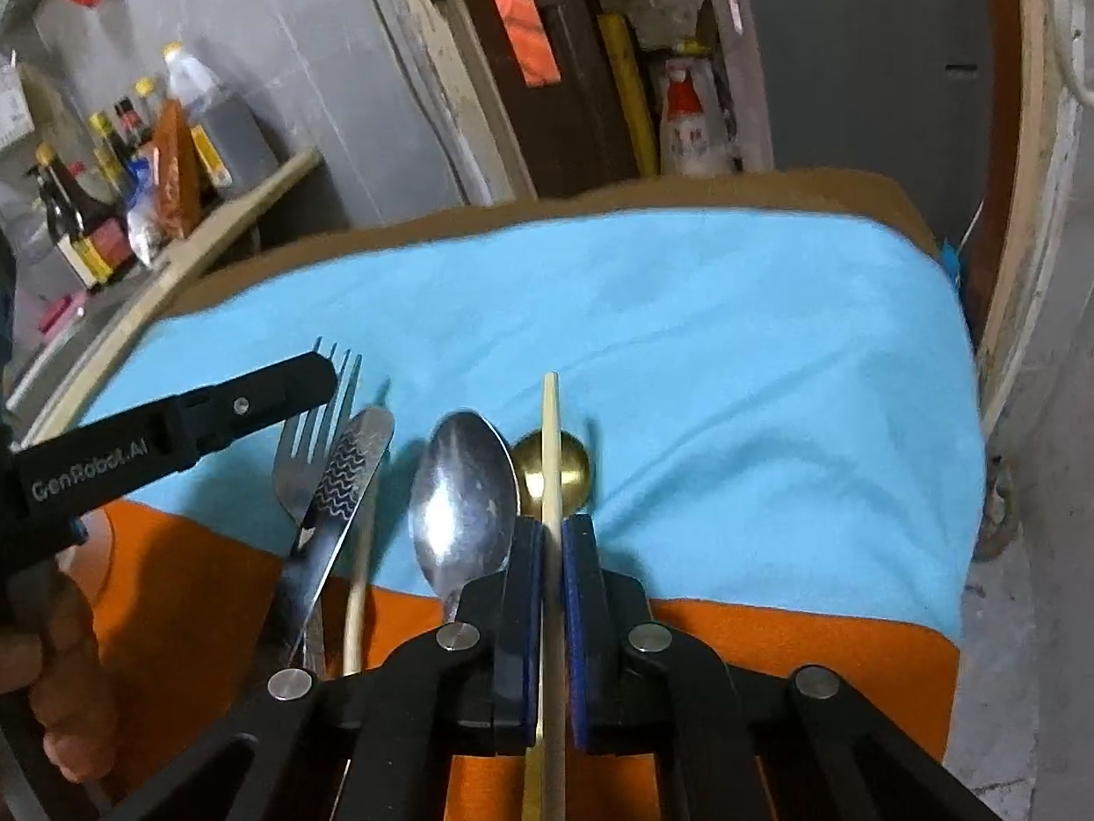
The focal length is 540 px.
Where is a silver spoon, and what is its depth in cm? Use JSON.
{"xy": [460, 497], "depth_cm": 14.8}
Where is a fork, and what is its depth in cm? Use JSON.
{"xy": [307, 437], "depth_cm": 18.3}
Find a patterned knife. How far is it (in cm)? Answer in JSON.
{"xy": [351, 470], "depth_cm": 16.0}
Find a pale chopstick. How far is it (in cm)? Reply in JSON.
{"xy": [550, 437], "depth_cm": 14.7}
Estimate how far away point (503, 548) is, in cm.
13.8
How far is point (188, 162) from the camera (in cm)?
56.8
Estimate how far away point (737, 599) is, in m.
0.123
